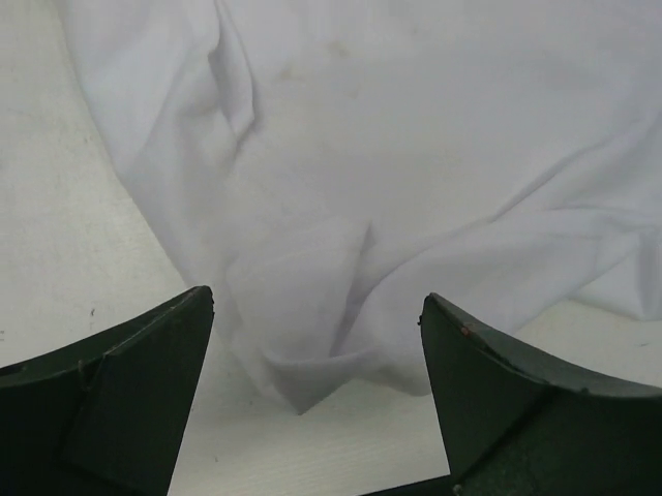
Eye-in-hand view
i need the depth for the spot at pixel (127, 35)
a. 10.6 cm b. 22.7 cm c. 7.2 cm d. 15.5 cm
b
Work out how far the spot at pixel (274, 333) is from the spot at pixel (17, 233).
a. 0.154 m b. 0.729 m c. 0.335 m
a
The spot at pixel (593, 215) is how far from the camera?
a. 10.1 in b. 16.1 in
a
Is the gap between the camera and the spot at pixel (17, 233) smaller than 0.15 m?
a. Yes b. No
b
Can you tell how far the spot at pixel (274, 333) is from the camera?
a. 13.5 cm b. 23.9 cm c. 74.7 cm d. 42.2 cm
b
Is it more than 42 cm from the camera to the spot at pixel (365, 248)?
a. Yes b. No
b
